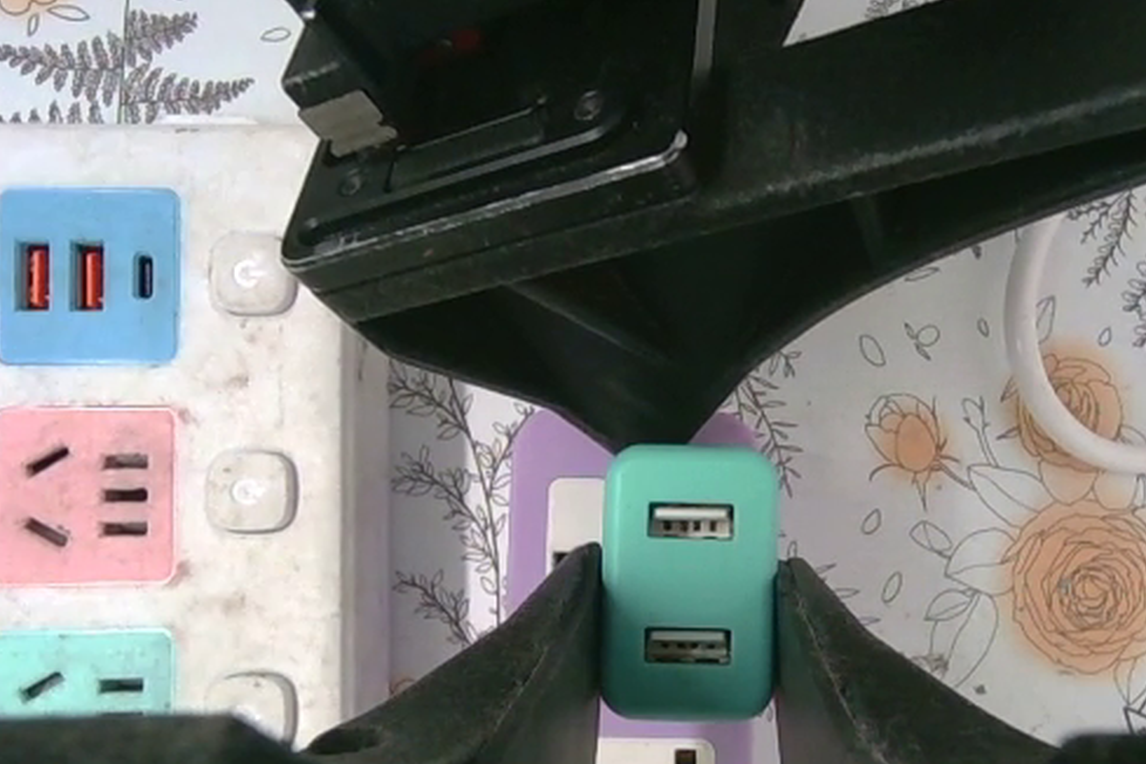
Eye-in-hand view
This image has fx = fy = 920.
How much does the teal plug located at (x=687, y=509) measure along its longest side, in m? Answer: Measured along its longest side, the teal plug located at (x=687, y=509) is about 0.039 meters.
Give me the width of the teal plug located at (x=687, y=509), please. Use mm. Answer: The teal plug located at (x=687, y=509) has a width of 24 millimeters.
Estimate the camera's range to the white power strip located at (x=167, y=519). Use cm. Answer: Looking through the camera, the white power strip located at (x=167, y=519) is about 17.3 centimeters away.
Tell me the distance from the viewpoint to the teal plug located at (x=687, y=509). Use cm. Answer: Looking through the camera, the teal plug located at (x=687, y=509) is about 13.4 centimeters away.
